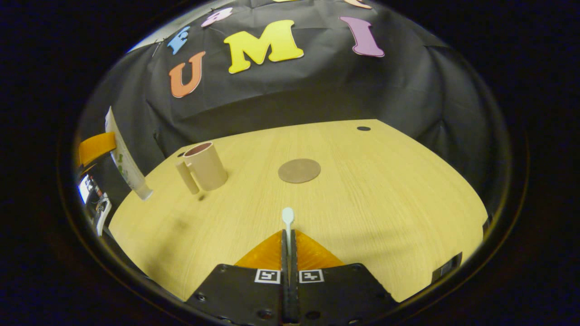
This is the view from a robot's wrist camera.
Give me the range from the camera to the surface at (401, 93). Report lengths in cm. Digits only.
44.6
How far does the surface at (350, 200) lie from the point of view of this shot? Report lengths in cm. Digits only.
20.7
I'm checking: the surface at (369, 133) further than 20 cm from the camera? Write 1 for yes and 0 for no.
1
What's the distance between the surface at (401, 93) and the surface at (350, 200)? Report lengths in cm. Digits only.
66.1
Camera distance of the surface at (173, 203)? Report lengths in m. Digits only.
0.249
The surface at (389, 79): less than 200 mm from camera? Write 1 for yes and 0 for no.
0
